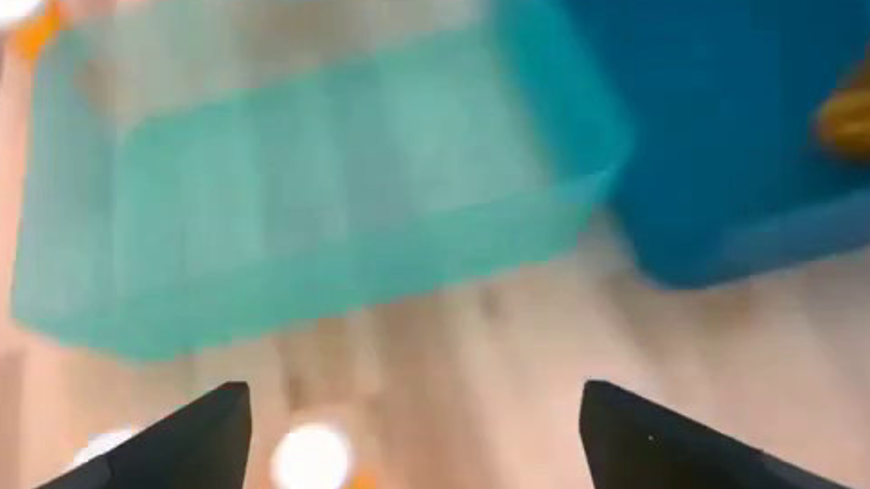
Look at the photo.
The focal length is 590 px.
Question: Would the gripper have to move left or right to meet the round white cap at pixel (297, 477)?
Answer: left

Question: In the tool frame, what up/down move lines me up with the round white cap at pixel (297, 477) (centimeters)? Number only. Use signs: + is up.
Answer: -5.7

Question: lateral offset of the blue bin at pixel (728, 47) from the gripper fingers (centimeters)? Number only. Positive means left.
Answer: -18.9

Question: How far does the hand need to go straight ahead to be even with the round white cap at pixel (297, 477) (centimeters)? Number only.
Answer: 5.1

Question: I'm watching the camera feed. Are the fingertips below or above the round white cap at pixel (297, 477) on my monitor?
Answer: above

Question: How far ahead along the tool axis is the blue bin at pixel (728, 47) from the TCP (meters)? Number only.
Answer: 0.236

